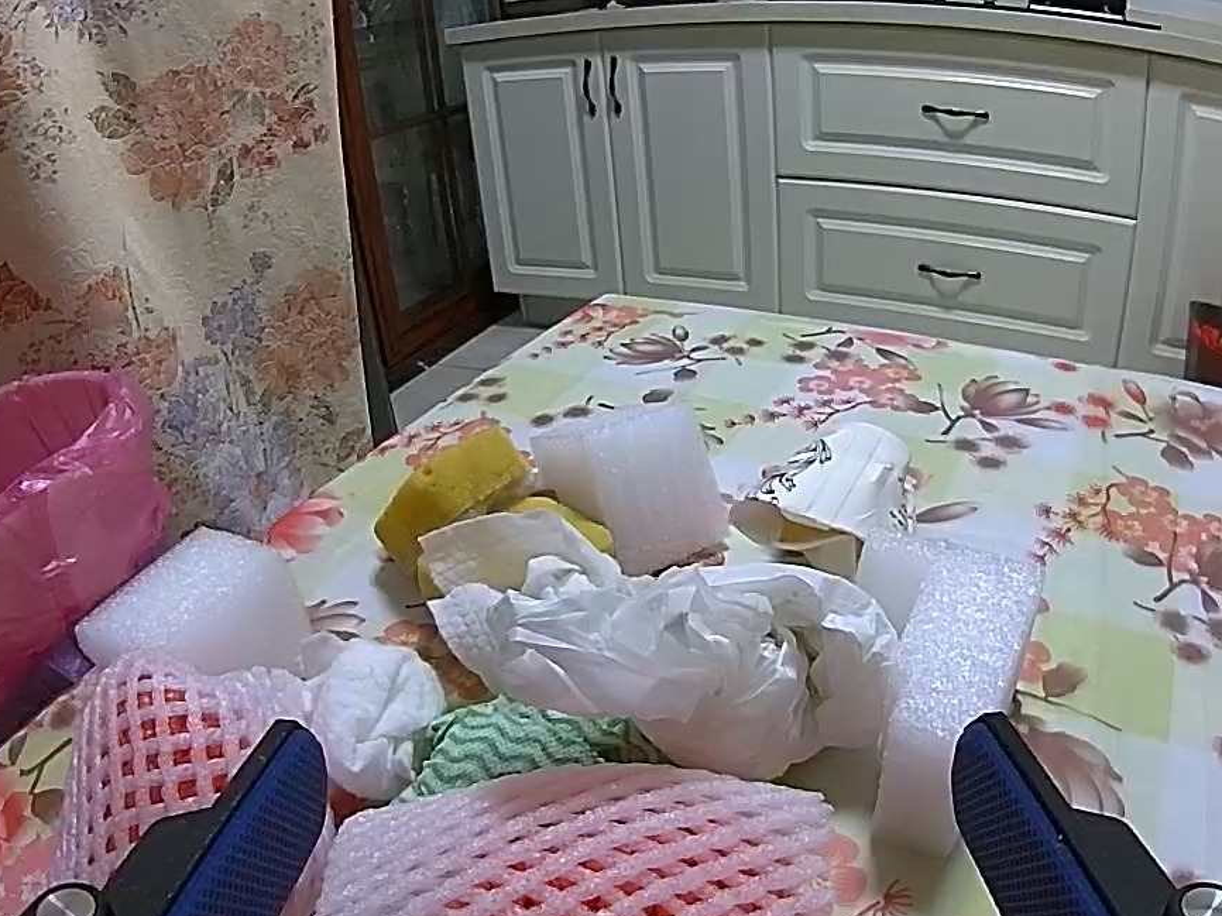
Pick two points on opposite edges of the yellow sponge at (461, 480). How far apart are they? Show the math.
Actual span ≈ 6.9 cm
Edges: (384, 546), (510, 440)
Span in the image = √((510 - 384)² + (546 - 440)²) = 165 px
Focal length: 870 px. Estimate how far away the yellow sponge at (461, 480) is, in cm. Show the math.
Distance = focal length × actual span / span in the image = 870 × 6.9 / 165 = 36.4 cm
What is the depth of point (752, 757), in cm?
24.1
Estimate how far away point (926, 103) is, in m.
1.46
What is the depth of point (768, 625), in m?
0.24
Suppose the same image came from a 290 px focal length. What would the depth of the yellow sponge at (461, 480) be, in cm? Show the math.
Distance = focal length × actual span / span in the image = 290 × 6.9 / 165 = 12.1 cm
